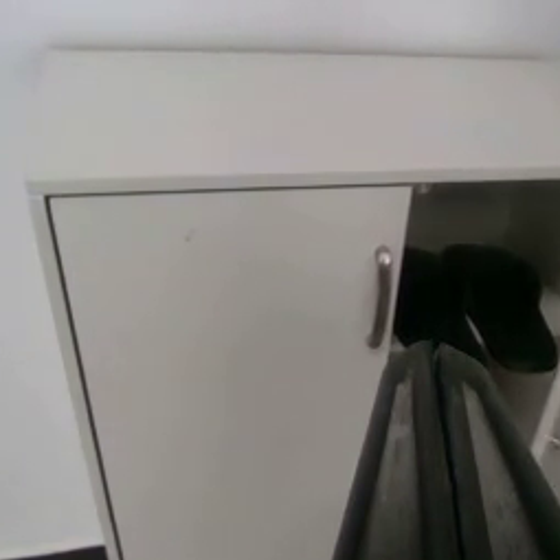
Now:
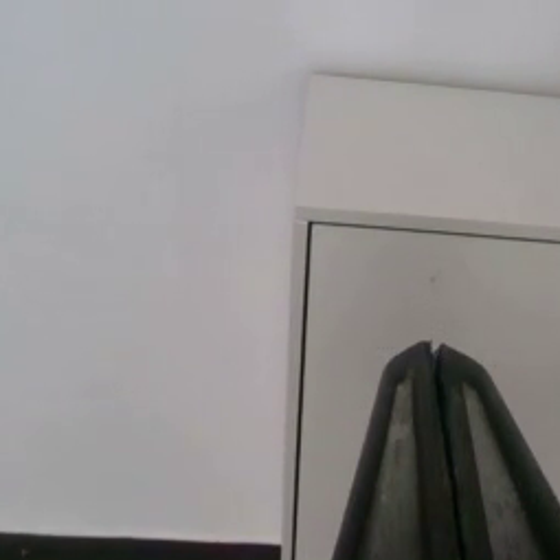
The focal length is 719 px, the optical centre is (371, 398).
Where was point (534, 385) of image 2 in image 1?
[314, 330]
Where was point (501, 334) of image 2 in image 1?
[270, 285]
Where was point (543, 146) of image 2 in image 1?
[288, 100]
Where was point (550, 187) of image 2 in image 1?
[292, 138]
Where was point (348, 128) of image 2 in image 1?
[85, 100]
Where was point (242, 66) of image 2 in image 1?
out of view
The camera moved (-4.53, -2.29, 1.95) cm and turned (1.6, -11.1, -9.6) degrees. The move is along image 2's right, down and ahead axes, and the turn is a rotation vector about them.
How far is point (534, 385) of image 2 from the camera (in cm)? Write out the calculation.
In image 1: (314, 330)
Lens distortion: small
Corrected for the turn = (314, 330) rotated by (-1.6, 11.1, 9.6) degrees = (464, 353)
Parallax in x = 464 - 534 = -70 px
Pixels from centre = 464 - 371 = 93 px
Depth = (focal length × move right - pixels from centre × move ahead) / parallax = (719 × (-4.53) - 93 × 1.95) / (-70) = (-3257.07 - 181.35) / (-70) = -3438.42 / (-70) = 49.1 cm
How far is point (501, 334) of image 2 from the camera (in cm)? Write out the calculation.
In image 1: (270, 285)
Lens distortion: small
Corrected for the turn = (270, 285) rotated by (-1.6, 11.1, 9.6) degrees = (428, 303)
Parallax in x = 428 - 501 = -73 px
Pixels from centre = 428 - 371 = 57 px
Depth = (focal length × move right - pixels from centre × move ahead) / parallax = (719 × (-4.53) - 57 × 1.95) / (-73) = (-3257.07 - 111.15) / (-73) = -3368.22 / (-73) = 46.1 cm
